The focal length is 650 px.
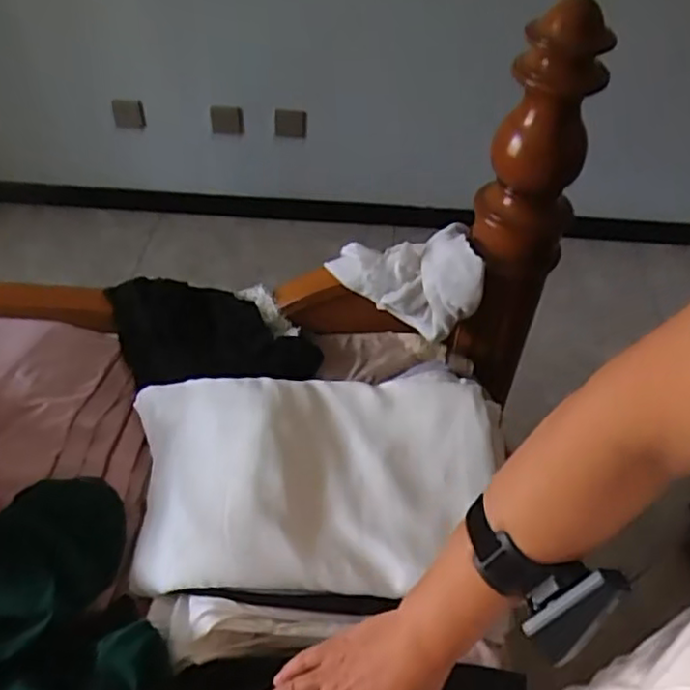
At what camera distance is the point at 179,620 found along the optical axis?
619 millimetres

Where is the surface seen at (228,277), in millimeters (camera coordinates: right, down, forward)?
(-363, -209, 2020)

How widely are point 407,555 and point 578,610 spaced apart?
0.818 feet

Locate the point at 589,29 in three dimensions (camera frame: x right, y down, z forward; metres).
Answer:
(0.241, -0.311, 0.638)

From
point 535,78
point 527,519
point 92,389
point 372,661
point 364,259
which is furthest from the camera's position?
point 364,259

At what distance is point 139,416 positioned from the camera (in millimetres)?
784

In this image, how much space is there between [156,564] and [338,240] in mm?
1698

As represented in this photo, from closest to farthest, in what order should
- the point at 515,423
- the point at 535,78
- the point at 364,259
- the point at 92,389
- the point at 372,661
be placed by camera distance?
the point at 372,661 < the point at 535,78 < the point at 92,389 < the point at 364,259 < the point at 515,423

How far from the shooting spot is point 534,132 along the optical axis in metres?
0.72

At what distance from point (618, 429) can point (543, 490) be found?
0.214 ft

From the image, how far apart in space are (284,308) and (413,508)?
383mm

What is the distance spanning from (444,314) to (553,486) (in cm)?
47.8

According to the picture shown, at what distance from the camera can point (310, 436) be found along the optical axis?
70.9 centimetres

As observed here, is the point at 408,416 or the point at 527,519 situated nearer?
the point at 527,519

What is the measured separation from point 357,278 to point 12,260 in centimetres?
152.2

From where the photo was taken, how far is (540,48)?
668mm

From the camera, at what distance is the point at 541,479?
0.40 m

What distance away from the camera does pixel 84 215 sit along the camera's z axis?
2147 millimetres

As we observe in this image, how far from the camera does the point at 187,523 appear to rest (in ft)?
2.11

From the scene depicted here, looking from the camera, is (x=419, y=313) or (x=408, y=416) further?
(x=419, y=313)

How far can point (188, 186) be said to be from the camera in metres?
2.23

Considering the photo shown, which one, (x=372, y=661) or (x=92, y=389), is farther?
(x=92, y=389)

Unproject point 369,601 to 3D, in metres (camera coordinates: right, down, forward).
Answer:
(0.024, 0.249, 0.628)
